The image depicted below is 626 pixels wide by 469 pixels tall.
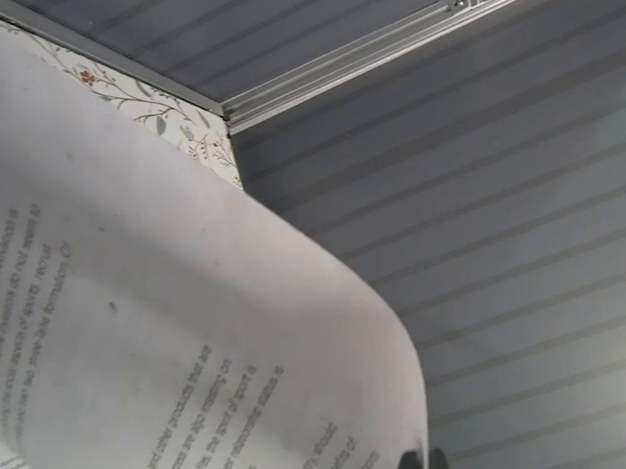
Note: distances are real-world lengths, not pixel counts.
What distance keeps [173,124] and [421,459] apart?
1.983ft

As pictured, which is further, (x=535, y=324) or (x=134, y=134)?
(x=535, y=324)

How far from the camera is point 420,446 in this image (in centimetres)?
8.5

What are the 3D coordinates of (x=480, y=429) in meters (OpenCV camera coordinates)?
(0.260, 0.285, 0.619)

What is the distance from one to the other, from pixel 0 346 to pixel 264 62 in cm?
64.0

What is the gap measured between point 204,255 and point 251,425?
0.124ft

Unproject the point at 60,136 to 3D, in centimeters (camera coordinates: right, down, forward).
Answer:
(-5.2, -2.0, 10.8)

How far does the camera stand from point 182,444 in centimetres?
11.3

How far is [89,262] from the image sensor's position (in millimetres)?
112

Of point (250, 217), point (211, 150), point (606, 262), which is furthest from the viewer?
point (211, 150)

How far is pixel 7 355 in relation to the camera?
12.7 centimetres

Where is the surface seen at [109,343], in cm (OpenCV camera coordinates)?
(-4.5, 2.4, 11.5)

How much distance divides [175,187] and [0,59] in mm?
46

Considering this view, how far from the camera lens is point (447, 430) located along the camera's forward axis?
64.1 centimetres

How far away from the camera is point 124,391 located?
0.381 ft

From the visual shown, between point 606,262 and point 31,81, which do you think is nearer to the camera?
point 31,81

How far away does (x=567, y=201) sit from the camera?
56.5 centimetres

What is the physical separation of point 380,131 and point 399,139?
35mm

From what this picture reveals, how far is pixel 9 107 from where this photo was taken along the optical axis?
0.111 meters

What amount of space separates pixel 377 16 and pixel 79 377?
646mm

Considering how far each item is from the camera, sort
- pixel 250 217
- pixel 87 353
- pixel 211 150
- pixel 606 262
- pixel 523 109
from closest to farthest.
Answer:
pixel 250 217 → pixel 87 353 → pixel 606 262 → pixel 523 109 → pixel 211 150

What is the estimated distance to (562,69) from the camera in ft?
1.877
